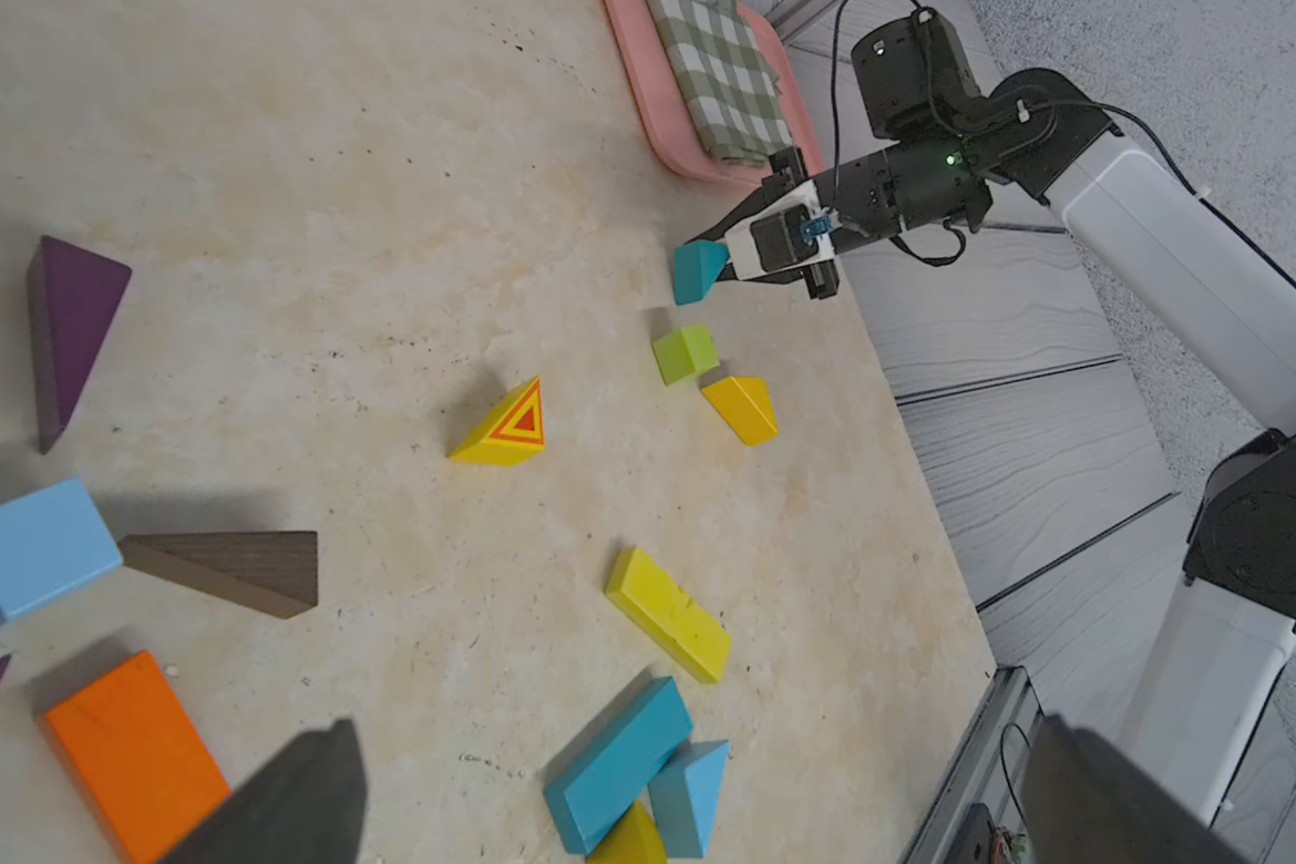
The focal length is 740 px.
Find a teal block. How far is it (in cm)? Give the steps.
Location: (594, 791)
Edge pixels: (558, 829), (684, 703)
Size in the image = √((684 - 558)² + (829 - 703)²) = 178 px
Physical size ≈ 8.8 cm
Distance from the camera = focal length × physical size / size in the image = 740 × 8.8 / 178 = 36.6 cm
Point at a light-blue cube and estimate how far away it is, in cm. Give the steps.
Location: (40, 546)
Edge pixels: (13, 501), (56, 598)
Size in the image = √((56 - 13)² + (598 - 501)²) = 106 px
Physical size ≈ 2.9 cm
Distance from the camera = focal length × physical size / size in the image = 740 × 2.9 / 106 = 20.2 cm
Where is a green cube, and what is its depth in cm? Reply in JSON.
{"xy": [689, 348], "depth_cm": 49.4}
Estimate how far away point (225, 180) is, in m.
0.325
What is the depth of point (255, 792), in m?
0.079
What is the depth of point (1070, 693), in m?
0.761
